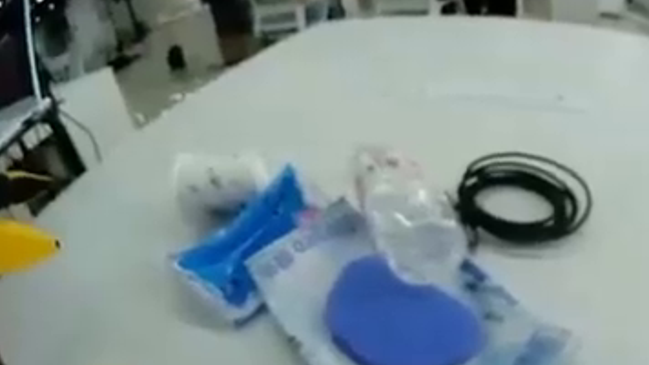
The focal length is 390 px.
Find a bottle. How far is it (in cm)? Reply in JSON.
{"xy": [412, 221], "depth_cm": 24.7}
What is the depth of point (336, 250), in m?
0.30
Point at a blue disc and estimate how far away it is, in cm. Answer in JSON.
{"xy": [405, 331], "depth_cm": 22.9}
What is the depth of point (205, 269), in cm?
28.1
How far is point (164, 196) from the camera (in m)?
0.43
